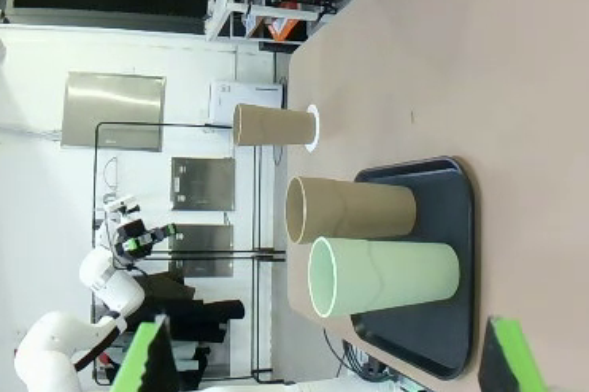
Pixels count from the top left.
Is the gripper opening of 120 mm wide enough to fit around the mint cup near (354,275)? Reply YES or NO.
YES.

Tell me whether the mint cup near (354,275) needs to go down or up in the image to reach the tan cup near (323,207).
Up.

